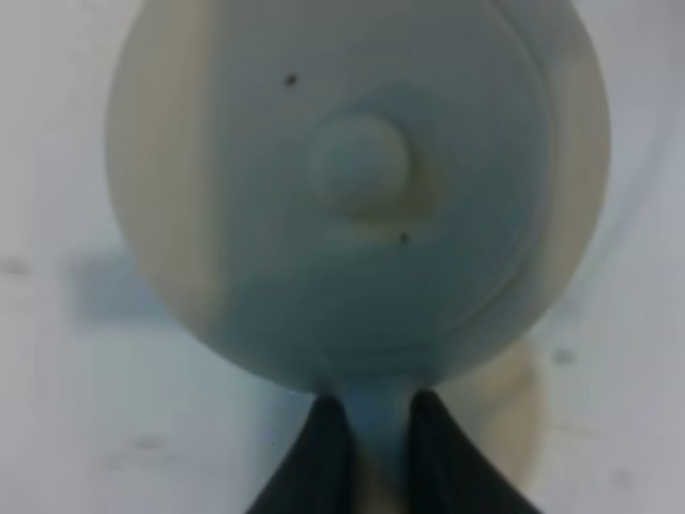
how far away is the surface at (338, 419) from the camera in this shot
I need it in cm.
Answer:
Somewhere near 10.4cm.
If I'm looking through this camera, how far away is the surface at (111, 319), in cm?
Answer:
I'd say 20.1cm.
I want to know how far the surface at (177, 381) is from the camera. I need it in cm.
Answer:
The camera is 21.4cm from the surface at (177, 381).
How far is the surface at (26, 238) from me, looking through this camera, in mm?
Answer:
Somewhere near 186mm.
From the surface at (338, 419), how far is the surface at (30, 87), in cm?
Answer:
About 13.5cm apart.
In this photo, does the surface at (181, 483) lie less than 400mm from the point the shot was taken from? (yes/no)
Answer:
yes
